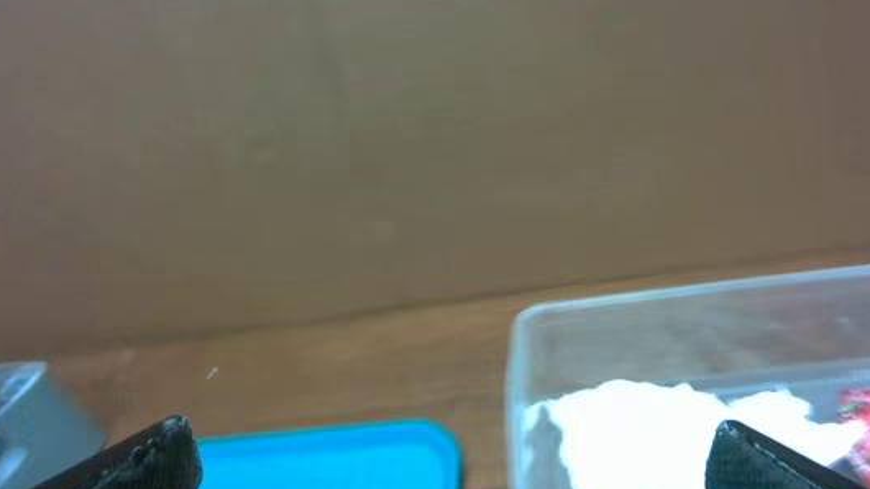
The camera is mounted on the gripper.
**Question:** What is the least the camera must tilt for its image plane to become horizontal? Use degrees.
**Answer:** 62°.

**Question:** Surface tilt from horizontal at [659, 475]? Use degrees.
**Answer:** 8°.

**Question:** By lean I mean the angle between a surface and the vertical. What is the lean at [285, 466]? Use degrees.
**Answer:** 89°.

